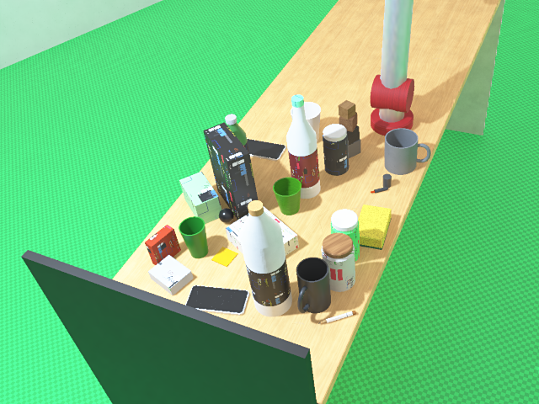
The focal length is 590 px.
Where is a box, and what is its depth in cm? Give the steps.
Location: (201, 197)
Edges: (188, 176), (214, 219)
Apparent size = √((214 − 188)² + (219 − 176)²) = 50 px
Actual size ≈ 14.2 cm
Depth = focal length × actual size ÷ apparent size = 590 × 14.2 ÷ 50 = 167.6 cm
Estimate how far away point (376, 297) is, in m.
2.22
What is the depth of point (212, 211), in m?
1.57
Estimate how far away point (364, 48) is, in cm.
214.3
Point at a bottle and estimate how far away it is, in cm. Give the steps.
Location: (265, 262)
Edges: (245, 262), (285, 254)
Apparent size = √((285 − 245)² + (262 − 254)²) = 41 px
Actual size ≈ 8.4 cm
Depth = focal length × actual size ÷ apparent size = 590 × 8.4 ÷ 41 = 120.9 cm
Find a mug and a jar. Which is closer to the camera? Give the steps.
Mug: pixel (404, 156), depth ≈ 158.8 cm
Jar: pixel (339, 261), depth ≈ 129.2 cm
Compare the depths: 129.2 < 158.8
Closer: jar
